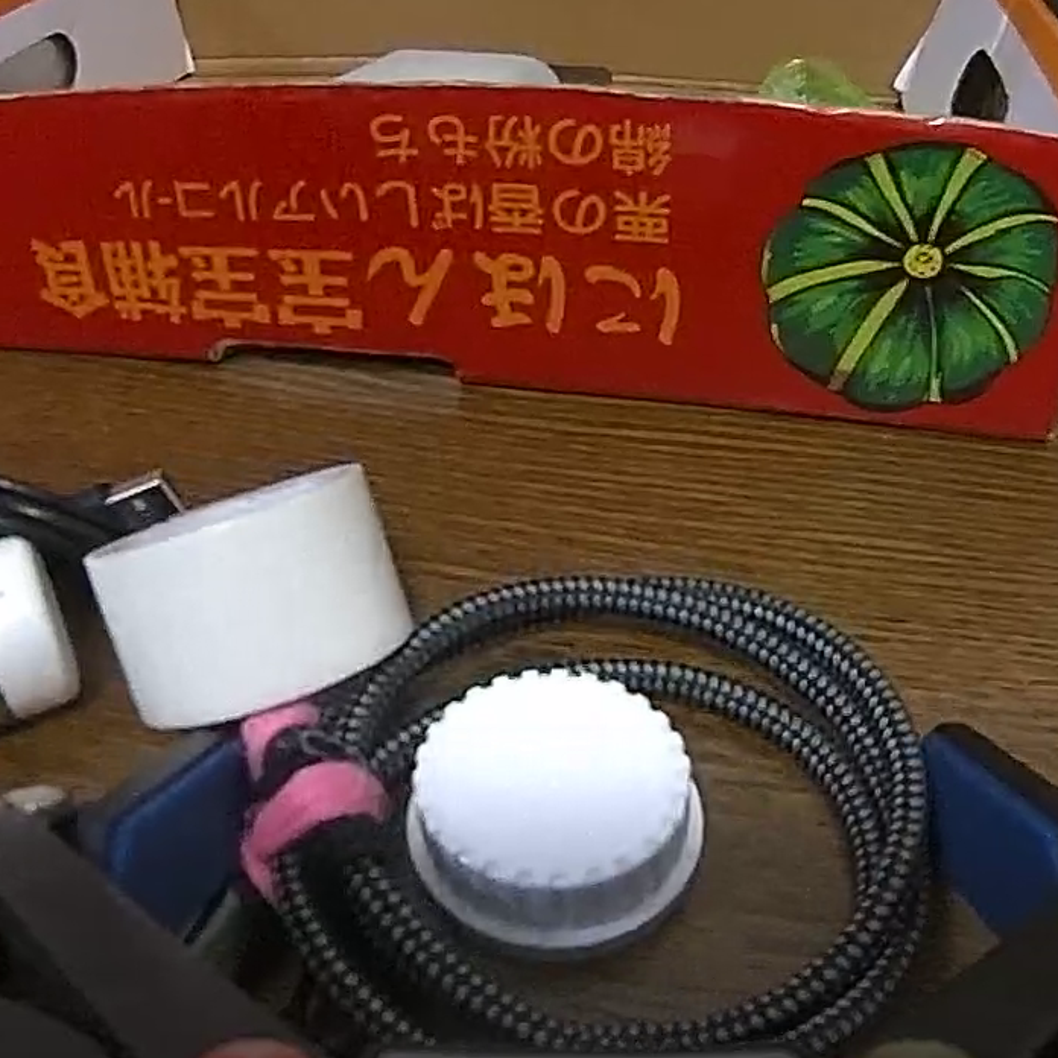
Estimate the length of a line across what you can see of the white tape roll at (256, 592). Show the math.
Physical size ≈ 2.9 cm
Edge pixels: (218, 501), (285, 701)
Apparent size = √((285 - 218)² + (701 - 501)²) = 211 px
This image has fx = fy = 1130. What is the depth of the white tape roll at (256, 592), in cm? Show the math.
Distance from the camera = focal length × physical size / apparent size = 1130 × 2.9 / 211 = 15.5 cm
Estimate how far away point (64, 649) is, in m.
0.161
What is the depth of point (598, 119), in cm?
20.2
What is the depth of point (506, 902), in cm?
12.0
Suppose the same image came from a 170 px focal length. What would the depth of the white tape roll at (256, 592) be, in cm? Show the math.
Distance from the camera = focal length × physical size / apparent size = 170 × 2.9 / 211 = 2.3 cm
